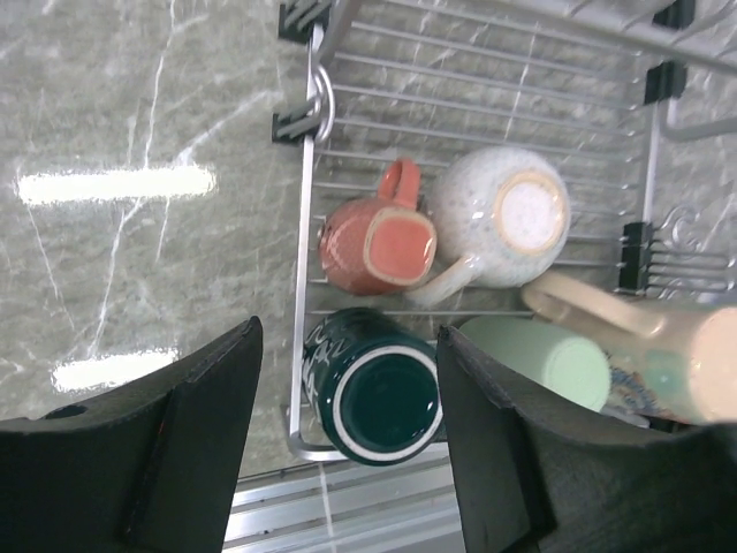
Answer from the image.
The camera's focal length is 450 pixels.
<question>If the salmon mug at pixel (377, 244) shifted slightly right in the frame, would the horizontal distance between the salmon mug at pixel (377, 244) and the cream mug at pixel (500, 206) shrink?</question>
<answer>Yes</answer>
<question>Which is horizontally closer to the image's left edge, the cream mug at pixel (500, 206) or the dark teal mug at pixel (370, 373)?</question>
<answer>The dark teal mug</answer>
